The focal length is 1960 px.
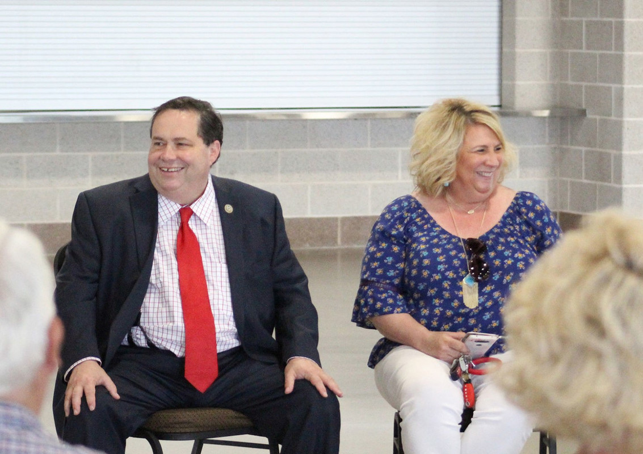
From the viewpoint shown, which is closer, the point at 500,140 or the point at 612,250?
the point at 612,250

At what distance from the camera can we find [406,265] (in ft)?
19.1

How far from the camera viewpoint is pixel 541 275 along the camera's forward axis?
2381mm

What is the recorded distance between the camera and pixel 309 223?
14352 millimetres

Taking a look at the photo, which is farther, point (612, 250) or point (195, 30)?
point (195, 30)

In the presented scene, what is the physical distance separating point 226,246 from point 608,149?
28.1 ft

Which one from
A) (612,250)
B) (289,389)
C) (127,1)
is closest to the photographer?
(612,250)

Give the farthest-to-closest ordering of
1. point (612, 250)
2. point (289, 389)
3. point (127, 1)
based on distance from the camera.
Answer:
point (127, 1), point (289, 389), point (612, 250)

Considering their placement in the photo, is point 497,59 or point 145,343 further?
point 497,59

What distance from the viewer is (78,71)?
13.4 m

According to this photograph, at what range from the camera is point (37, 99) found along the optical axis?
13.4 m

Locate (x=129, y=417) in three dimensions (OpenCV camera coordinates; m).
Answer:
(-0.50, 0.50, 5.08)

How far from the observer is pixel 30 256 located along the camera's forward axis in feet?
8.00

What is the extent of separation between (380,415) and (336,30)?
6.55 m

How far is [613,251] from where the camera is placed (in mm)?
2271

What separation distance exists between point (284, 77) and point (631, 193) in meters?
2.60

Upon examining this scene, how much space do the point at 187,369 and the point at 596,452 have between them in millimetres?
3060

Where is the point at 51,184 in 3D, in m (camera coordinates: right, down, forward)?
(-1.86, -0.30, 13.50)

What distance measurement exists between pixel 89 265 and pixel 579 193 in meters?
9.51

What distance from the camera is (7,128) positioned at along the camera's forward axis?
43.7 ft

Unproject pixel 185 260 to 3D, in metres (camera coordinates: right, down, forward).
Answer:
(-0.39, 0.09, 5.56)

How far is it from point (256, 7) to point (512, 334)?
452 inches

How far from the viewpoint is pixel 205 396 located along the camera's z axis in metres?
5.35
